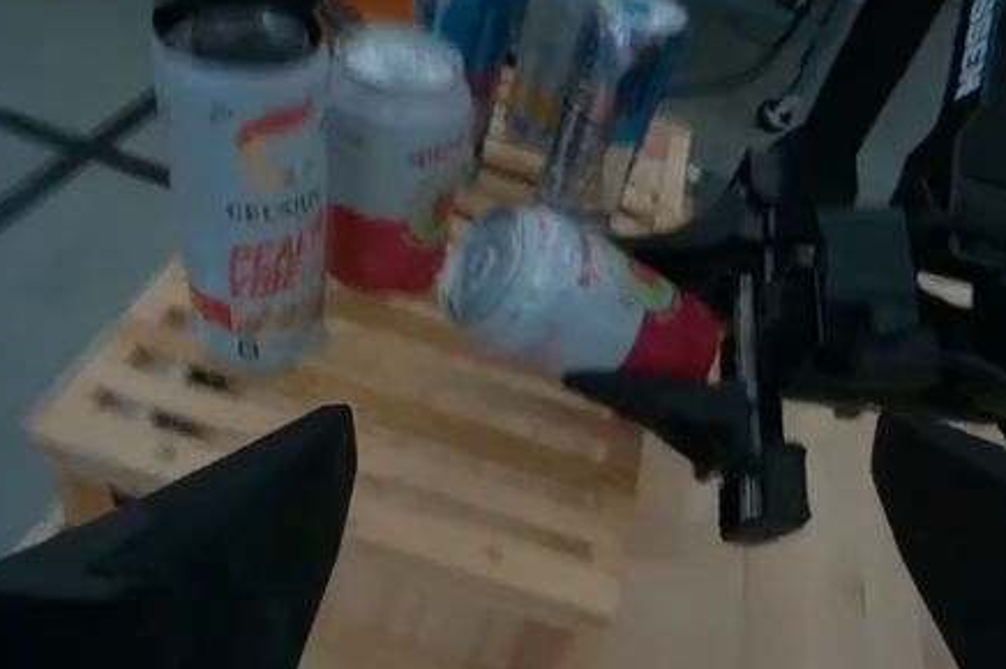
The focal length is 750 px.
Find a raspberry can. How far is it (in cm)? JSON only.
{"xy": [400, 148], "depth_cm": 33.3}
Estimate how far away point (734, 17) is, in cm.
314.8
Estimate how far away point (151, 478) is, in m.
0.305
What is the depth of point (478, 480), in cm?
33.3
